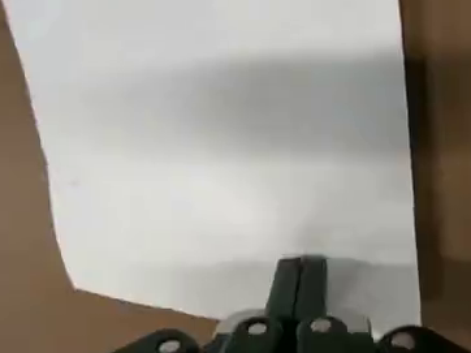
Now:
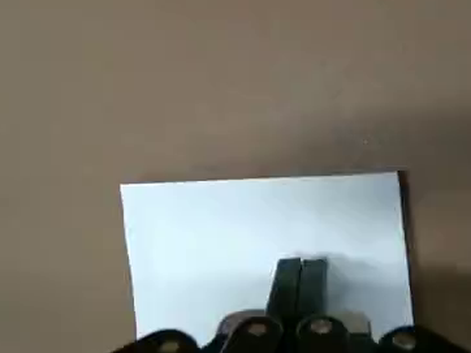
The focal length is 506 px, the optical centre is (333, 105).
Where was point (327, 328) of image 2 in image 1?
on the gripper
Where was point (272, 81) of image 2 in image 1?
out of view
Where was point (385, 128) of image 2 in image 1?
out of view
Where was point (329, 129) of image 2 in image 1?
out of view
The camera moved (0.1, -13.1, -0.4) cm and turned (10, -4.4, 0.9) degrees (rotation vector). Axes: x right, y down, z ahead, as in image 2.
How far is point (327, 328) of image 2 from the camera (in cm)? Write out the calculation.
In image 1: it moves with the camera, so can't triangulate
Depth by eye ≈ 10.6 cm
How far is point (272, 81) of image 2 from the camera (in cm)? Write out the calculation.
In image 1: out of view, so can't triangulate
Depth by eye ≈ 18.4 cm
